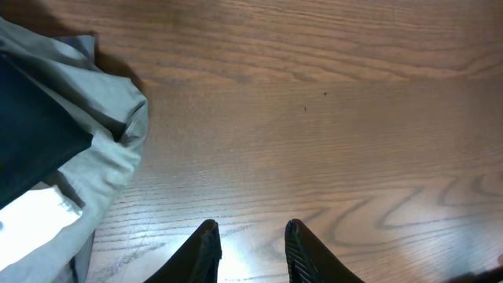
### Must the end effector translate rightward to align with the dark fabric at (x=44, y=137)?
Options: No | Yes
No

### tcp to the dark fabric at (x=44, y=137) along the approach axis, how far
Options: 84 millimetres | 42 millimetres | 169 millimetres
84 millimetres

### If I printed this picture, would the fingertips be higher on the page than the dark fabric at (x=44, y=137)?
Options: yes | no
no

